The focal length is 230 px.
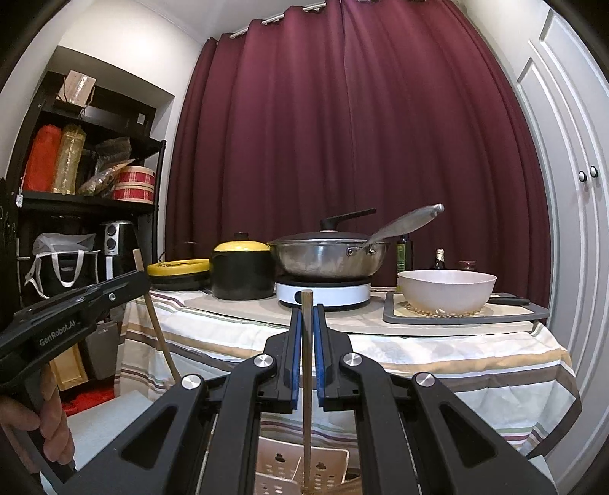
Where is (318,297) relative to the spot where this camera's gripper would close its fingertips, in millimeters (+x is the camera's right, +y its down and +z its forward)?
(25, 54, 376)

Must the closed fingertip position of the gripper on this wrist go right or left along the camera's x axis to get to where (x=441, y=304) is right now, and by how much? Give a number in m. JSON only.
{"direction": "right", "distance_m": 0.250}

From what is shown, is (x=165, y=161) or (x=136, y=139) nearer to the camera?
(x=136, y=139)

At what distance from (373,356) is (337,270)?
20.0cm

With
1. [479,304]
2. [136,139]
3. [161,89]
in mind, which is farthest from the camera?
[161,89]

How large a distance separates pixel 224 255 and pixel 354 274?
0.366m

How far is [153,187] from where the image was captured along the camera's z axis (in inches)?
36.48

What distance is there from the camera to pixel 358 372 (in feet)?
0.238

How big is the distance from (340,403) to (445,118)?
1018 millimetres

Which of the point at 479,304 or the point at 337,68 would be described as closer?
the point at 479,304

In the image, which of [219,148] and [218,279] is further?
[219,148]

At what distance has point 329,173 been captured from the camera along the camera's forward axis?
913 mm

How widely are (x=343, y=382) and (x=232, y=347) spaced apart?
43.1cm

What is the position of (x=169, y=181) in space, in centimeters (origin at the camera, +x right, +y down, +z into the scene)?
(-75.0, -41.2, 106.1)

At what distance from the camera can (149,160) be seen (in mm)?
987

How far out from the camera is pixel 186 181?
1.061 meters

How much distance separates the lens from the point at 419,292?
410 mm

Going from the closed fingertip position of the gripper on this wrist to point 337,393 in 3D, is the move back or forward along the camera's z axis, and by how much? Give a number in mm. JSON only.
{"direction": "back", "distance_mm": 62}

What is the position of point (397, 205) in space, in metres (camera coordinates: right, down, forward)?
(0.336, -0.189, 0.806)

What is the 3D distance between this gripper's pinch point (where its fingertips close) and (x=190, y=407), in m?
0.084

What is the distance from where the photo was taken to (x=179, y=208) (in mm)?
1062

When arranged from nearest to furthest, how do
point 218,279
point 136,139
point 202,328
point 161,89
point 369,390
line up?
point 369,390
point 202,328
point 218,279
point 136,139
point 161,89

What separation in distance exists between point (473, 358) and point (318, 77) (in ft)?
3.959

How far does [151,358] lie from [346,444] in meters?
0.600

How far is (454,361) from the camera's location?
29.5 centimetres

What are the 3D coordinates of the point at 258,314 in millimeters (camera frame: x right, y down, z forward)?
(-112, 134, 524)

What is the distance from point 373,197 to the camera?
831mm
